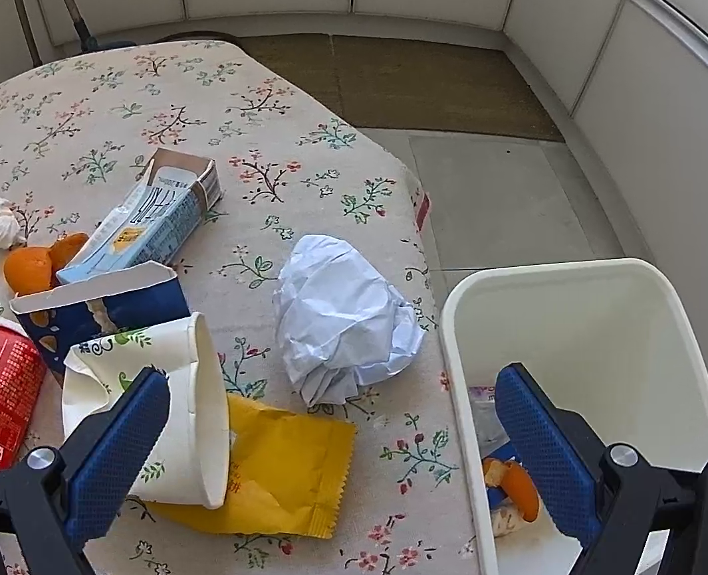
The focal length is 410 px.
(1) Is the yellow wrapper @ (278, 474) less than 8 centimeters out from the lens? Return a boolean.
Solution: False
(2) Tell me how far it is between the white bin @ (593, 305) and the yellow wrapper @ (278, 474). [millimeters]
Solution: Around 275 millimeters.
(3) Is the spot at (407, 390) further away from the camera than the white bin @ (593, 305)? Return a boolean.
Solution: False
